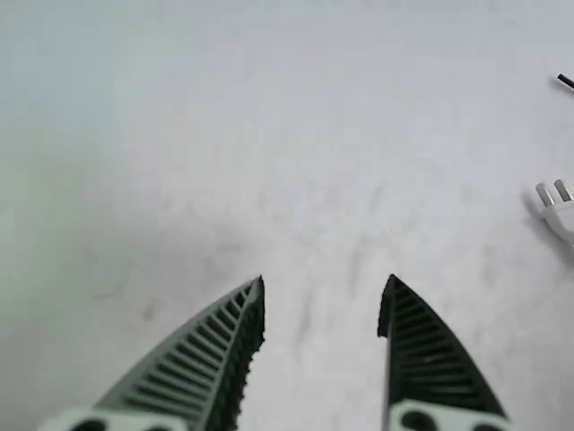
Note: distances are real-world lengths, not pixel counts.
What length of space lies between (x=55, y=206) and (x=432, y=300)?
18.4 cm

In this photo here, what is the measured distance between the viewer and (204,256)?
0.192 metres

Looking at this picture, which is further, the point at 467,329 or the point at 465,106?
the point at 465,106

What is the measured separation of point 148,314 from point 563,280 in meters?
0.197

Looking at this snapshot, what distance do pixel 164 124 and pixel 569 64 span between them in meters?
0.232

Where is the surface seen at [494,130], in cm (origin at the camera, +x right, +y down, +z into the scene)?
(11.6, -4.3, 21.9)

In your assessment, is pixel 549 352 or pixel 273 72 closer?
pixel 549 352

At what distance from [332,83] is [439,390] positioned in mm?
177

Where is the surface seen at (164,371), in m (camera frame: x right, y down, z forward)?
(-0.024, 0.034, 0.087)

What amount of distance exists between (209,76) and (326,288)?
129 millimetres

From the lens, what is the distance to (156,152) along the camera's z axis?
0.680 feet

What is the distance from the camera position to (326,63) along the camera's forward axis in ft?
0.748

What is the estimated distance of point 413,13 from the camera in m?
0.241

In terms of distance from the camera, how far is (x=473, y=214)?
0.205 metres

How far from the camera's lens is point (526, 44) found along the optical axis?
0.237m

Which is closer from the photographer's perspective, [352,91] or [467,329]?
[467,329]

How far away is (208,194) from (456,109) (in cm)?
14.1

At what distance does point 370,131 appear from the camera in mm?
216

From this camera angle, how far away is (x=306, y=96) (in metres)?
0.221

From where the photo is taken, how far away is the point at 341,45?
0.761ft

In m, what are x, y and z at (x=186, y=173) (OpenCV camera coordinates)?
(-0.046, -0.018, 0.205)
